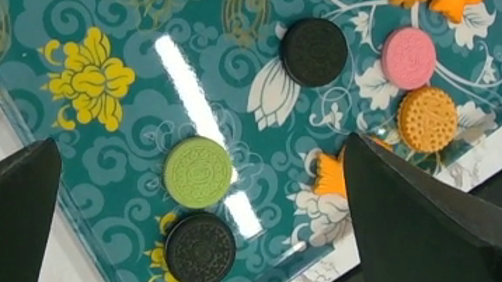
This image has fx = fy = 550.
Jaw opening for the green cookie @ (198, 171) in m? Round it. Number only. 0.04
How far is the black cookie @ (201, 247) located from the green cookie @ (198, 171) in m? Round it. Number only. 0.05
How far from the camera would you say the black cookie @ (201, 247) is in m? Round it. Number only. 0.34
